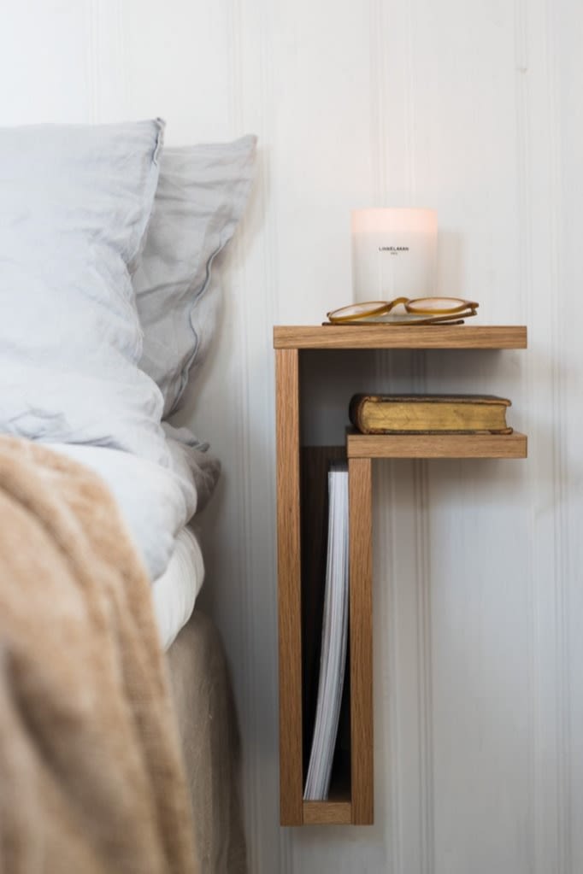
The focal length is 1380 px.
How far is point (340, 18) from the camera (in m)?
1.359
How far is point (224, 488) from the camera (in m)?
1.373
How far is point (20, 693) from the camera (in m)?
0.716
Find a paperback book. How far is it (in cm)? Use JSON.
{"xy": [332, 640], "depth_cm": 119.3}
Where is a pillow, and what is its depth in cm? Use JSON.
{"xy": [188, 257], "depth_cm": 130.8}
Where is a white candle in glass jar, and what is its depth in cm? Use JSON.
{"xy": [393, 254], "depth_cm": 126.7}
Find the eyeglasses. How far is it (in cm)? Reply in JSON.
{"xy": [406, 311], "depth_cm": 124.1}
